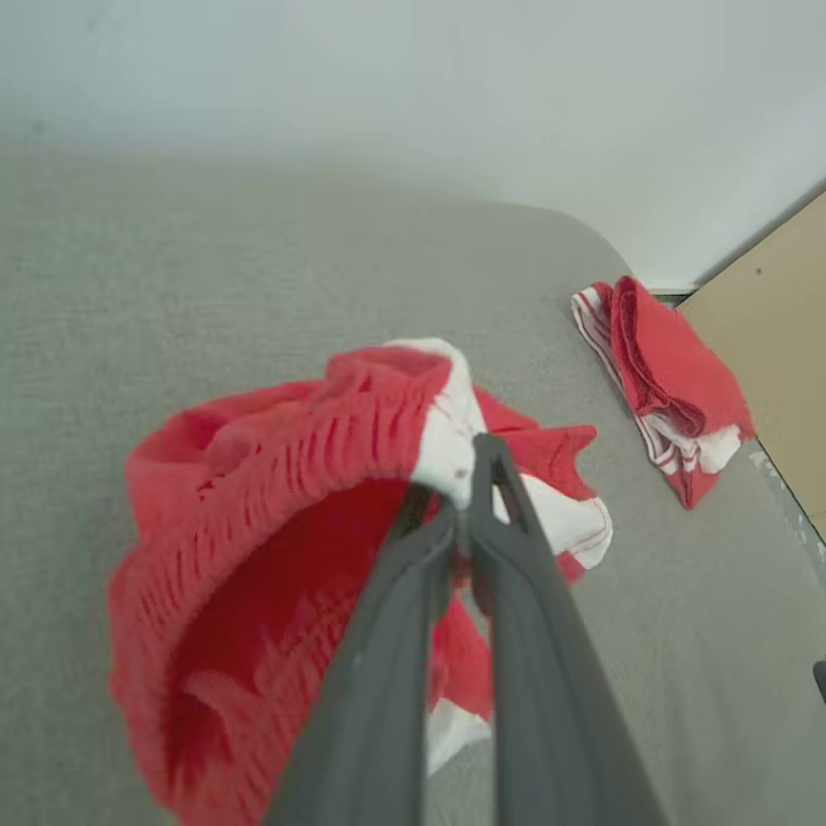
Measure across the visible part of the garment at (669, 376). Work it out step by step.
True span ≈ 16.9 cm
Edge pixels: (618, 282), (720, 469)
Apparent span = sqrt((720 - 618)^2 + (469 - 282)^2) = 213 px
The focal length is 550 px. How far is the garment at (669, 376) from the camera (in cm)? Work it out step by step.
Depth = focal length * true span / apparent span = 550 * 16.9 / 213 = 43.6 cm
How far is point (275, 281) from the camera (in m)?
0.289
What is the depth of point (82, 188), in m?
0.252
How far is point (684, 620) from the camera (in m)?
0.357
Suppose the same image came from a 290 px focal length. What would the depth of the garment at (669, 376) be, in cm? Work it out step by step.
Depth = focal length * true span / apparent span = 290 * 16.9 / 213 = 23.0 cm
